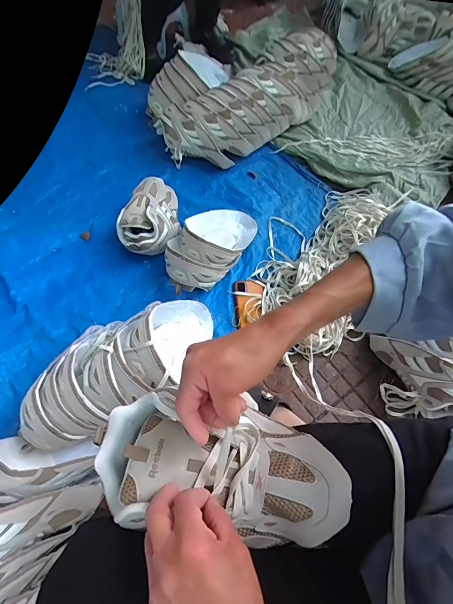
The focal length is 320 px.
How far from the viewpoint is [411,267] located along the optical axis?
0.277m

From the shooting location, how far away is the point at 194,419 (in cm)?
26.4

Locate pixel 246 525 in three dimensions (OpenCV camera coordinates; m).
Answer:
(0.018, 0.206, 0.295)

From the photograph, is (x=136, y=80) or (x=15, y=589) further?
(x=136, y=80)

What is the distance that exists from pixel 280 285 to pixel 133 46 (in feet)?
3.672

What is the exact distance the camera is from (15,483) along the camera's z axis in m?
0.488

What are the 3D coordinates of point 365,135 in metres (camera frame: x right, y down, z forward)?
(0.519, -0.618, 1.194)

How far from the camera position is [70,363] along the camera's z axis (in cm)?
59.5

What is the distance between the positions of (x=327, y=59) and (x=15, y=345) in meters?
1.417

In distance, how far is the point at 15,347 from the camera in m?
0.730

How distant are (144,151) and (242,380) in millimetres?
1024

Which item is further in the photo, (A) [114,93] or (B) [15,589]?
(A) [114,93]

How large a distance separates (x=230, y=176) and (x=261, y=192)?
0.113 metres

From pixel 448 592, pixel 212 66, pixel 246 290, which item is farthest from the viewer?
pixel 212 66

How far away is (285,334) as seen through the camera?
25.8 centimetres

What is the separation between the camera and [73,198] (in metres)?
0.964

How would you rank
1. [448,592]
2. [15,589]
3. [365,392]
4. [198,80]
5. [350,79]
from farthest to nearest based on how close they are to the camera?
1. [350,79]
2. [198,80]
3. [365,392]
4. [15,589]
5. [448,592]

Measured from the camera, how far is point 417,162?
1.149 metres

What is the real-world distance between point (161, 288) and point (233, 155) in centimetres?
52.6

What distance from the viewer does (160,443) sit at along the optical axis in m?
0.310

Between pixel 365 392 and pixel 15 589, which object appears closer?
pixel 15 589

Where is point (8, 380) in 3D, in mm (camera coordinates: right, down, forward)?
(-474, 170, 697)

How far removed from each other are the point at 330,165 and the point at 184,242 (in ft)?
1.947
